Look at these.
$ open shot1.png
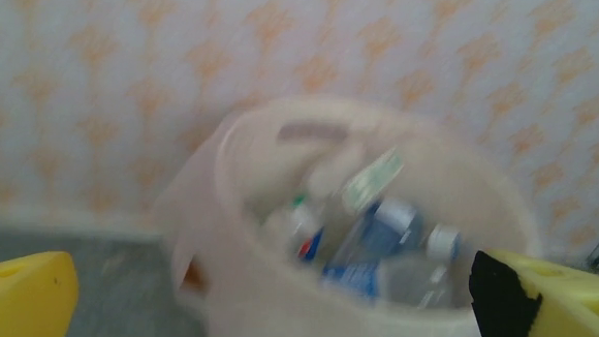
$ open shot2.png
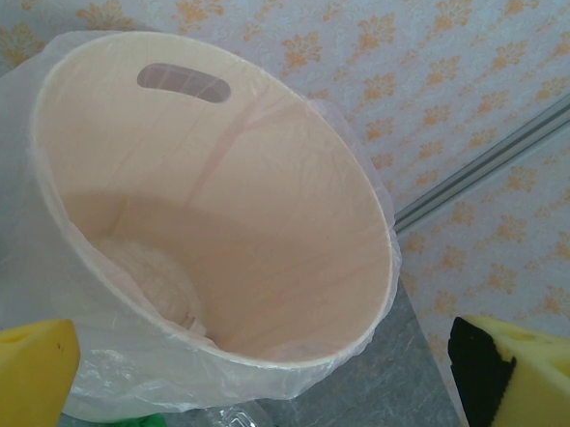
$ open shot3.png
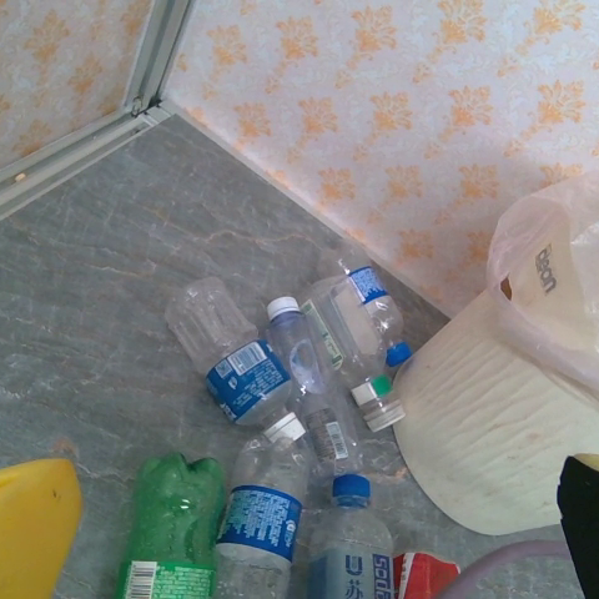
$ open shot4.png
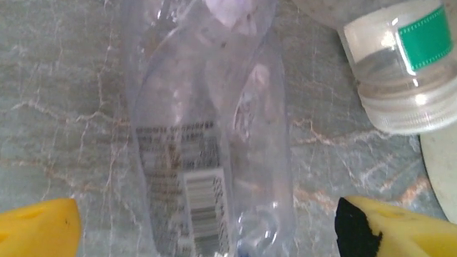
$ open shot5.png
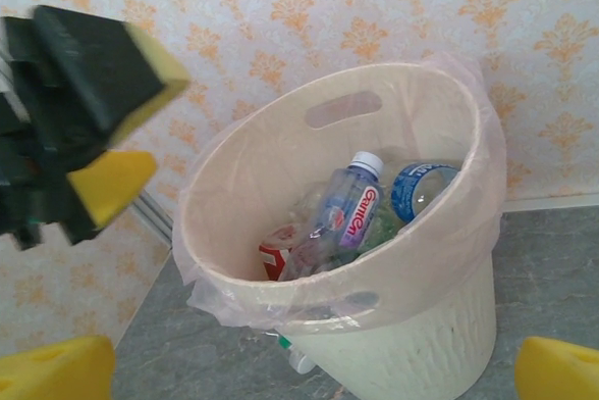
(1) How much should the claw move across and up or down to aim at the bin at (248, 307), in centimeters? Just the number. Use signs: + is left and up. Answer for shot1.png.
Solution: (1.2, -14.3)
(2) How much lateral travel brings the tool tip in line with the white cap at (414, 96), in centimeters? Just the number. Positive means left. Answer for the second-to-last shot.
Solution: -8.6
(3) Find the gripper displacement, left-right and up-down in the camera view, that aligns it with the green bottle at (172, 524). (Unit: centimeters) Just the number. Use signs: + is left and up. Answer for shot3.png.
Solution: (9.1, -19.3)
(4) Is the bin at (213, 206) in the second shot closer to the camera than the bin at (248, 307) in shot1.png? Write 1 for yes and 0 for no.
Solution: 0
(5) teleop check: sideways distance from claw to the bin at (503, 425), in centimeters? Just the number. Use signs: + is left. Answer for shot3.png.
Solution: -15.8
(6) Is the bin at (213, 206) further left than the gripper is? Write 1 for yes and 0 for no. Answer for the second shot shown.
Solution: 1
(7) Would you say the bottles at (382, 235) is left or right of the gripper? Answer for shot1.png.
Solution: right
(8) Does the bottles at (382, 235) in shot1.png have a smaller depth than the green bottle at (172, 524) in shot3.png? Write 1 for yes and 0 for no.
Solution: 0
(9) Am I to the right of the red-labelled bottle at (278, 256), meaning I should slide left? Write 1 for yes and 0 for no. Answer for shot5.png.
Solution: 1
